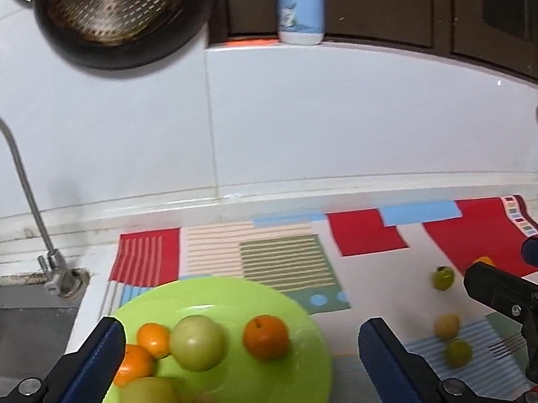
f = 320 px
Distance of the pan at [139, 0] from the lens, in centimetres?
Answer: approximately 25 cm
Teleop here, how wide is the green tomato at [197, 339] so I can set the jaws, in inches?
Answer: approximately 2 in
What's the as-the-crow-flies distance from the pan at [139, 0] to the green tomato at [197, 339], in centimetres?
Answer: approximately 33 cm
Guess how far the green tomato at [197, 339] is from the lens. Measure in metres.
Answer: approximately 0.25 m
